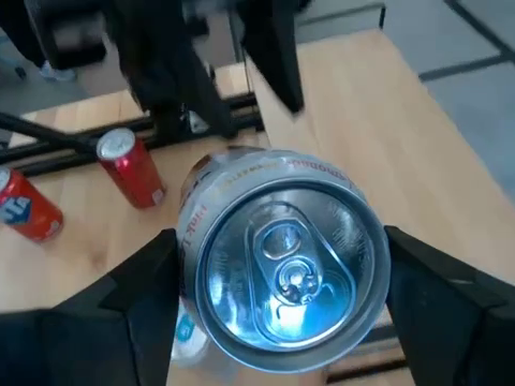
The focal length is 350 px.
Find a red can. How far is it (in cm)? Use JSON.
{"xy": [4, 194], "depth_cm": 45.7}
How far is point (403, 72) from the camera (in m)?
0.431
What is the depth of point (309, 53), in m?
0.484
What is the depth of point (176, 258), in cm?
9.3
